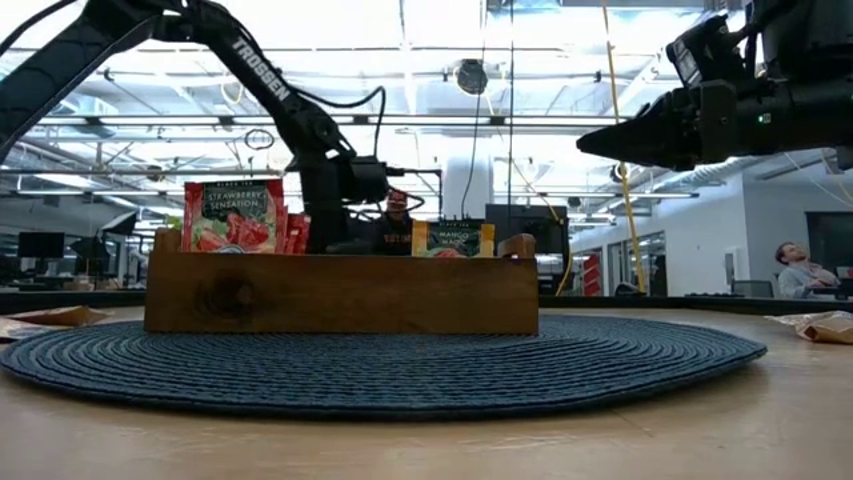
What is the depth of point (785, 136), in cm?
33.5
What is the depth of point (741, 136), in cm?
34.2
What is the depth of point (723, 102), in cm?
28.4
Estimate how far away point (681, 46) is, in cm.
36.3
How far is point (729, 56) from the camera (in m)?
0.329
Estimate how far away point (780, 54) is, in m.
0.347
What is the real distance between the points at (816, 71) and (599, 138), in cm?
17.7
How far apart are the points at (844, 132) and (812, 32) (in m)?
0.080
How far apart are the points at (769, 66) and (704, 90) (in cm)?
13.9
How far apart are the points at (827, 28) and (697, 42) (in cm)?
8.9
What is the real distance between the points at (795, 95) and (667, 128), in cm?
9.7
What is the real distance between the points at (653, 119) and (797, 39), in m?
0.119
